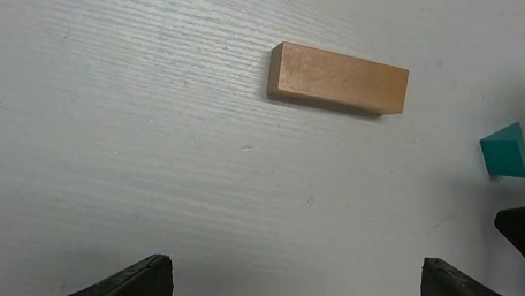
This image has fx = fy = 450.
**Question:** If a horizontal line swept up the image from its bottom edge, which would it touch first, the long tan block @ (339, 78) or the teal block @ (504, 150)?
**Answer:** the teal block

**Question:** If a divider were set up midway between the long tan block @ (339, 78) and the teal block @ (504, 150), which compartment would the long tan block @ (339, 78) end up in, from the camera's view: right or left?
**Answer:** left

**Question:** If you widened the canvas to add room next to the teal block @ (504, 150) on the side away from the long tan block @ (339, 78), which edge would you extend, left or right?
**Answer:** right

